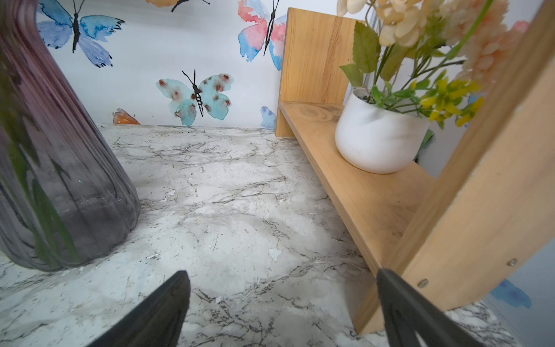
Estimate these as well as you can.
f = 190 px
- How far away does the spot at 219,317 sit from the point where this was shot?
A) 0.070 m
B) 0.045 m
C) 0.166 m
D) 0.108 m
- C) 0.166 m
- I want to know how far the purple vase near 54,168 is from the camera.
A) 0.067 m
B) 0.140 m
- B) 0.140 m
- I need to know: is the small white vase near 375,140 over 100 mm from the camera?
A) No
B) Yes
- B) Yes
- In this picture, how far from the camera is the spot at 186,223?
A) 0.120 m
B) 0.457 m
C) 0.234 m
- C) 0.234 m
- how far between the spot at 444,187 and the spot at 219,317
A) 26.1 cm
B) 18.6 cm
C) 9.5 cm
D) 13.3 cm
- B) 18.6 cm
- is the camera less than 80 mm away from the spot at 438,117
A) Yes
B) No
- B) No
